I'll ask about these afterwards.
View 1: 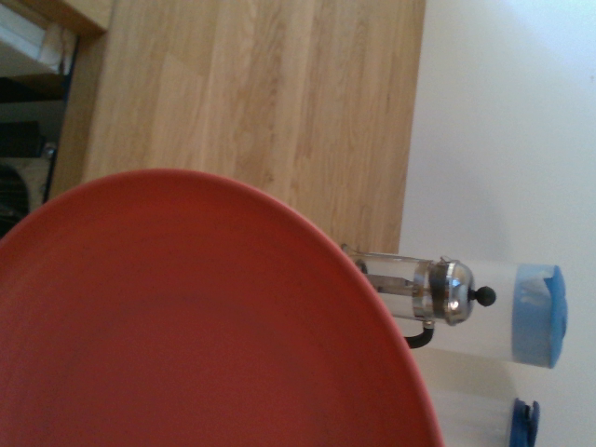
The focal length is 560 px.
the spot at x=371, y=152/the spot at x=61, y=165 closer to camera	the spot at x=61, y=165
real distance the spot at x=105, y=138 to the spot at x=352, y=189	17.3 inches
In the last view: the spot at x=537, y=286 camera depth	26.9 inches
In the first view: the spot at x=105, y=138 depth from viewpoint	13.9 inches
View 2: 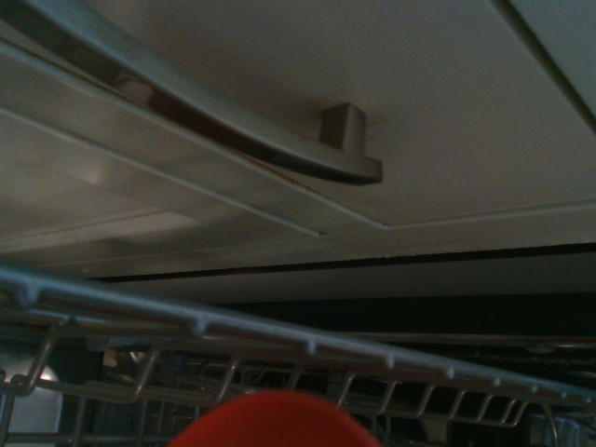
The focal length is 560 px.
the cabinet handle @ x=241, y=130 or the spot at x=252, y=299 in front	the cabinet handle @ x=241, y=130
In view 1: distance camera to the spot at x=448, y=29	40.3 inches
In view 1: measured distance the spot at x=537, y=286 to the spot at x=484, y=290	3.1 inches
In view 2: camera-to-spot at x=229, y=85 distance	6.8 inches
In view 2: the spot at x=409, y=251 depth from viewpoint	13.7 inches
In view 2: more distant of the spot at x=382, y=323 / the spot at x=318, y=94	the spot at x=382, y=323
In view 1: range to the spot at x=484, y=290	25.8 inches
